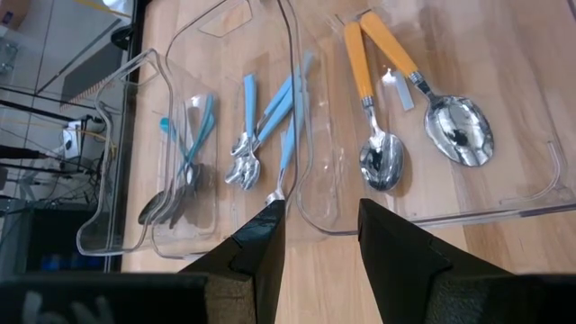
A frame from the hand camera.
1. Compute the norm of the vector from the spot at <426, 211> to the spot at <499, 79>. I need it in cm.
12.5 cm
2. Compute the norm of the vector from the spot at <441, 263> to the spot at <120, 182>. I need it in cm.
61.3 cm
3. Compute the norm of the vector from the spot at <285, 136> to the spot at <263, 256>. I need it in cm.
29.4 cm
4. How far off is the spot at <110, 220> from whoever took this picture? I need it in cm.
53.4 cm
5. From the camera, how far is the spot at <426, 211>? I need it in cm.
25.2 cm
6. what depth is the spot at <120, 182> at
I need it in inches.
22.0 in
